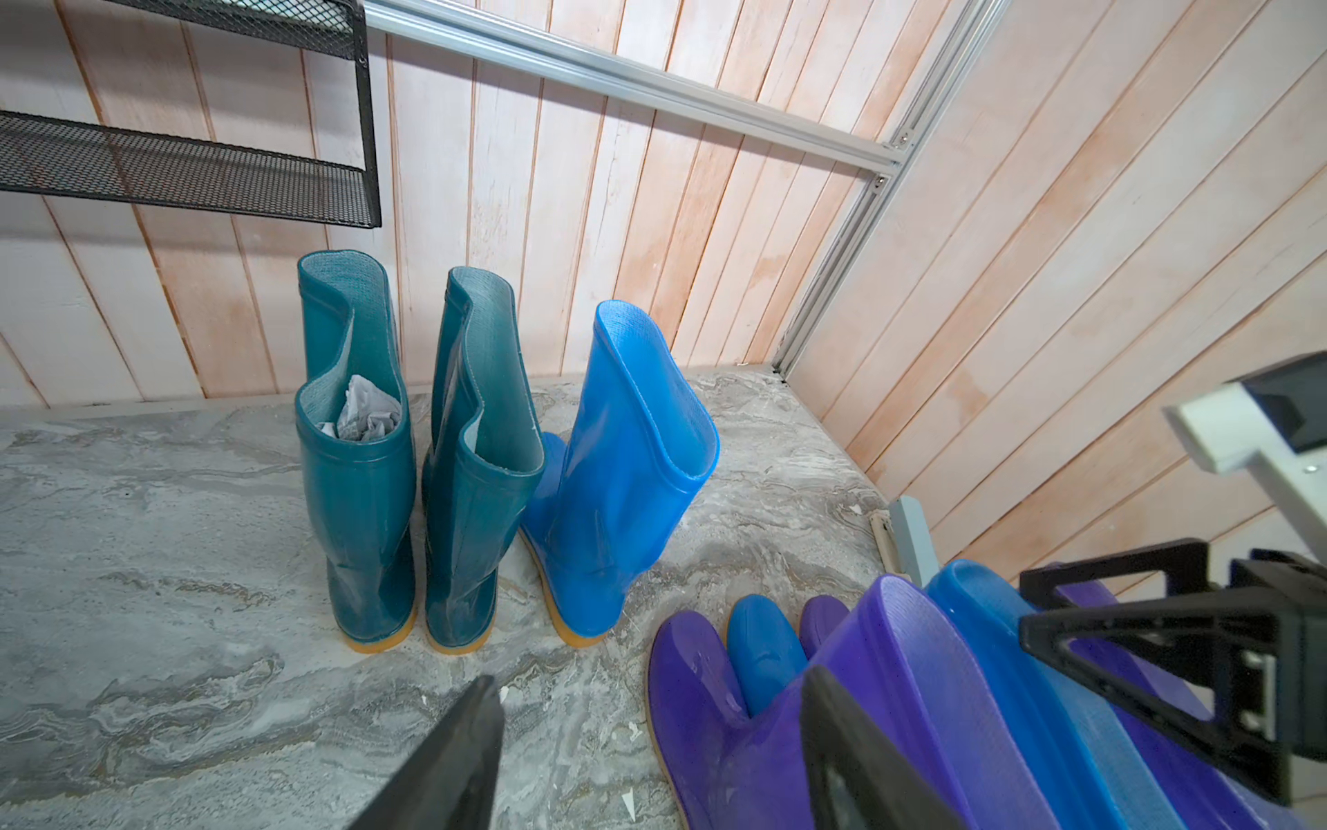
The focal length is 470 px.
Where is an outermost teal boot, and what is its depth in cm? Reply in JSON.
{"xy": [356, 476], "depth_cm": 22.5}
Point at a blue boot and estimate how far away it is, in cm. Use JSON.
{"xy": [619, 482], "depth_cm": 31.5}
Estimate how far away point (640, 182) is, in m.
0.600
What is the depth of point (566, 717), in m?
0.399
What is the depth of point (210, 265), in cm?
44.2
